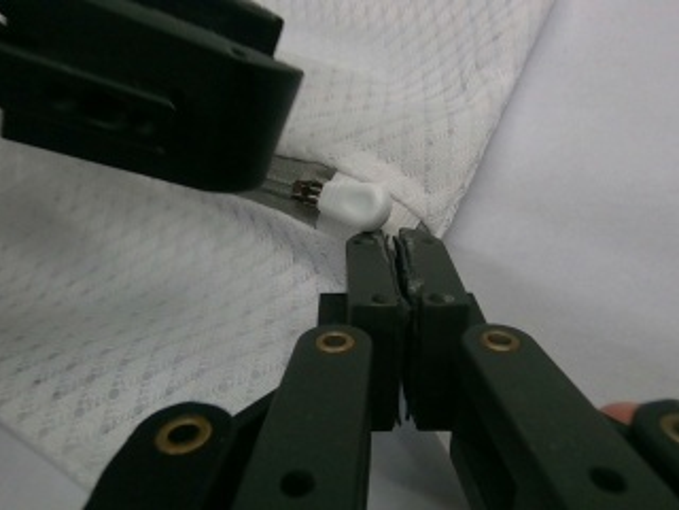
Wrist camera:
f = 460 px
Input: The spot at (489, 404) and the spot at (306, 158): which of them is farther from the lens?
Output: spot at (306, 158)
Input: Which is nearer to us in this shot, the spot at (438, 273) or the spot at (633, 179)?
Output: spot at (438, 273)
Input: How far back from the spot at (225, 103) is the spot at (660, 198) along the optical axis? (in centimeters) Digits only.
Output: 4.7
